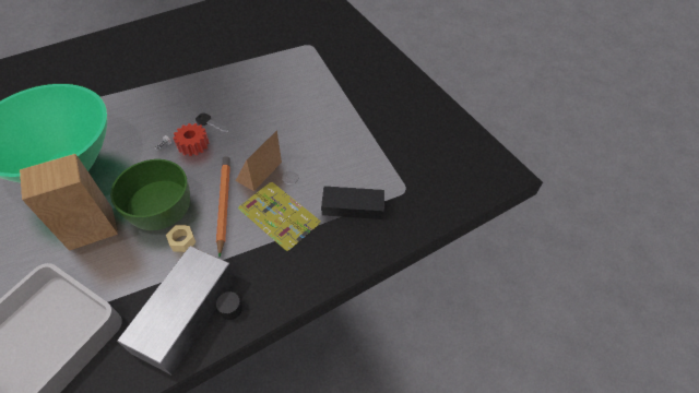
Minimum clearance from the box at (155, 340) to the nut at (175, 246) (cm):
2
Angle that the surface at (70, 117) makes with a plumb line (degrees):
34
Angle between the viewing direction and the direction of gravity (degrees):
36
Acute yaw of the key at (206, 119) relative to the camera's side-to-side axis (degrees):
31
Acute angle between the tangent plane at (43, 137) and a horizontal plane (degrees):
53
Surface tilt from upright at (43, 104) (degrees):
27
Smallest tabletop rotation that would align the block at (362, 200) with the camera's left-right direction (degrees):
4
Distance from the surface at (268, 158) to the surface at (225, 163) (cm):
6
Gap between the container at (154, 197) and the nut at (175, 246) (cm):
1
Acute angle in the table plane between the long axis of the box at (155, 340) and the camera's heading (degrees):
23
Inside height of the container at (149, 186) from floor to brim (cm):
3
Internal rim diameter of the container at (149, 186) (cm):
8
